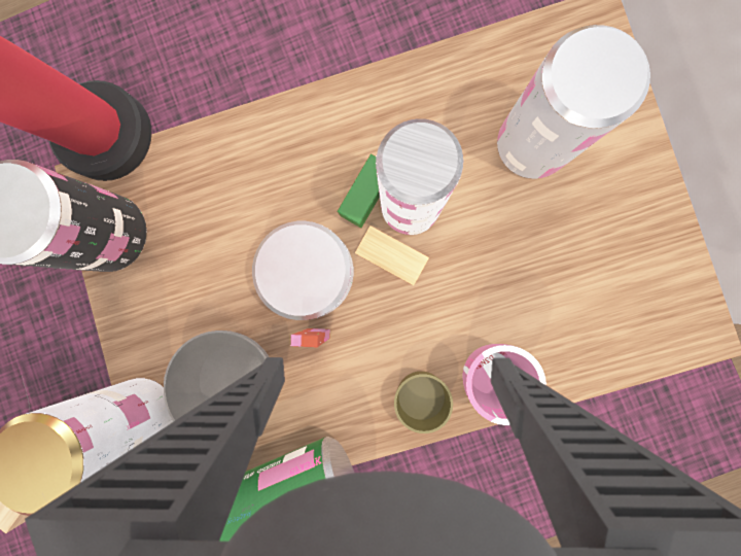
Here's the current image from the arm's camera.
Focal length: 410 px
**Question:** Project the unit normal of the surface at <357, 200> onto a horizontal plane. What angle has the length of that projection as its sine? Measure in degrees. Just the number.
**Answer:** 0

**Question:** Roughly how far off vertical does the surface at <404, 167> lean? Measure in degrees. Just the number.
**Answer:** 90

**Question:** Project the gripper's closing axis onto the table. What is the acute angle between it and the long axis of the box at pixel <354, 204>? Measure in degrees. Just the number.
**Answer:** 60

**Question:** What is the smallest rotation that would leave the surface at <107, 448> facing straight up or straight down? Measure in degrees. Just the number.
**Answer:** 90

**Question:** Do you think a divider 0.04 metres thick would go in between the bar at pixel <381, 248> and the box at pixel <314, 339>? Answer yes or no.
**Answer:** Yes.

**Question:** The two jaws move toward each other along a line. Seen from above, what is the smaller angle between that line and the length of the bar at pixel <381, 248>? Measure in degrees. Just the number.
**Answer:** 29

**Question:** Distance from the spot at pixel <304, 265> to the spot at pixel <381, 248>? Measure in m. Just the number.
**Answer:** 0.07

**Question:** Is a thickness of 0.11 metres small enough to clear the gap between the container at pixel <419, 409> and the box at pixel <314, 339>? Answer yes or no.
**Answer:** No.

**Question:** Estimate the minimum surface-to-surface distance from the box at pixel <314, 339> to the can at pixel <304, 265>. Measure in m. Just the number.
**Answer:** 0.01

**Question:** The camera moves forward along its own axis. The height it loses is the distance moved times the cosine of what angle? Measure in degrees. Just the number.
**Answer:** 4

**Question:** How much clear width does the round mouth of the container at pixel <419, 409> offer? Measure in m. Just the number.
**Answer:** 0.05

